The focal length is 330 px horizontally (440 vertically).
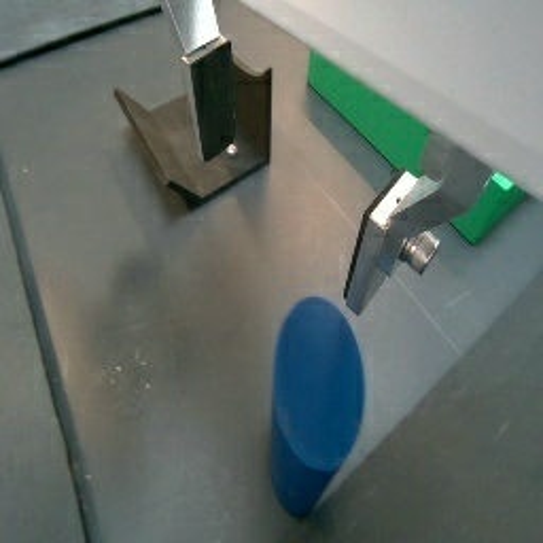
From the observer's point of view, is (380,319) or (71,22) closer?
(380,319)

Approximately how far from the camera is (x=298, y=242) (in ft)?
0.936

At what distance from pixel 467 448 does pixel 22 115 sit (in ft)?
1.536

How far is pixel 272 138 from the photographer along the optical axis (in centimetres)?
34.7

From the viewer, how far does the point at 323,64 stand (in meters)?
0.359

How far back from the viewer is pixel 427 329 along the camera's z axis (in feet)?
0.815

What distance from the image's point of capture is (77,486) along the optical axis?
0.201 meters

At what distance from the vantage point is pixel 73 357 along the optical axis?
0.238 meters

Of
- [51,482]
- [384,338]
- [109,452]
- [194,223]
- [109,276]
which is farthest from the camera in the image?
[194,223]

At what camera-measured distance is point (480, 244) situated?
0.285 metres

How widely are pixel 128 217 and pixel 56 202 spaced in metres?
0.073

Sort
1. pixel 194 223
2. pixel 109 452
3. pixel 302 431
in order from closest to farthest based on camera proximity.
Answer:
pixel 302 431 → pixel 109 452 → pixel 194 223

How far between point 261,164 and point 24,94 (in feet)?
0.966

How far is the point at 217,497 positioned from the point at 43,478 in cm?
9.8

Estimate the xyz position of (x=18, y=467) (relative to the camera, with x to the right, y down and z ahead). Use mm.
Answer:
(-135, 81, 180)

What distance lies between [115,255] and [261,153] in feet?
0.497

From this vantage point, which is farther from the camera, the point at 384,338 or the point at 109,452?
the point at 384,338

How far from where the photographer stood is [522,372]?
0.636ft

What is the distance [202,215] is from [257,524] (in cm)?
19.1

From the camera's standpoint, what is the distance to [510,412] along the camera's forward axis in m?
0.177

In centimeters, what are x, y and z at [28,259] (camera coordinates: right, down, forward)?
(-20.0, -0.7, 27.7)

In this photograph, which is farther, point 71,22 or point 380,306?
point 71,22

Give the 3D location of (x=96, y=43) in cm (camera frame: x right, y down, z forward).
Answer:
(-22.3, -22.6, 43.3)
